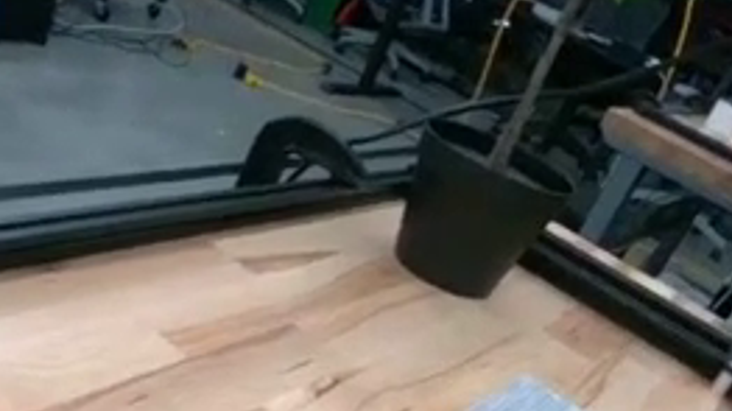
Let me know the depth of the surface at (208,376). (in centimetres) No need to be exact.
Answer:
45 centimetres
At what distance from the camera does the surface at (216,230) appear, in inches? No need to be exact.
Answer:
25 inches
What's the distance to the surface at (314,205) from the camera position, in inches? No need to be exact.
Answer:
30 inches
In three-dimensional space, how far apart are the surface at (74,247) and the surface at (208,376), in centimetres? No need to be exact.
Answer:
12 centimetres
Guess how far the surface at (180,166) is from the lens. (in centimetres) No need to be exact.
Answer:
334 centimetres
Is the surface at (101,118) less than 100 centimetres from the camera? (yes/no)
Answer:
no
